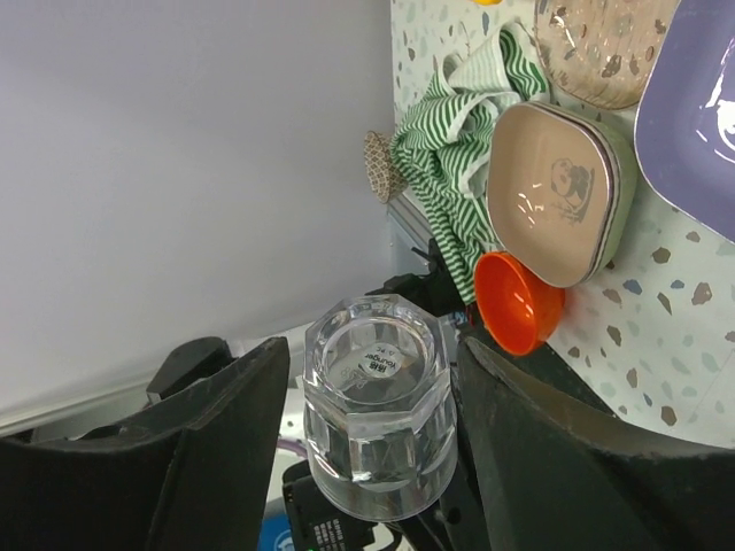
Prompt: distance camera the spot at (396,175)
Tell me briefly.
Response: The spot at (396,175) is at a depth of 68.1 centimeters.

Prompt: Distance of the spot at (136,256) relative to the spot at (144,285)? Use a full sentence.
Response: In the real scene, the spot at (144,285) and the spot at (136,256) are separated by 6.0 centimeters, point to point.

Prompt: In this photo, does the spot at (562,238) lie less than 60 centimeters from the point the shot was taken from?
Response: Yes.

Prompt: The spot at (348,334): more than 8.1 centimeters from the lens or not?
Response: Yes.

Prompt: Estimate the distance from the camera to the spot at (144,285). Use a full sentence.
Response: The z-distance from the camera to the spot at (144,285) is 79.4 centimeters.

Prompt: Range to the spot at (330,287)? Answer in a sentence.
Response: The camera's distance to the spot at (330,287) comes out to 95.0 centimeters.

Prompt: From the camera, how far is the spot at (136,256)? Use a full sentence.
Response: From the lens, the spot at (136,256) is about 75.8 centimeters away.

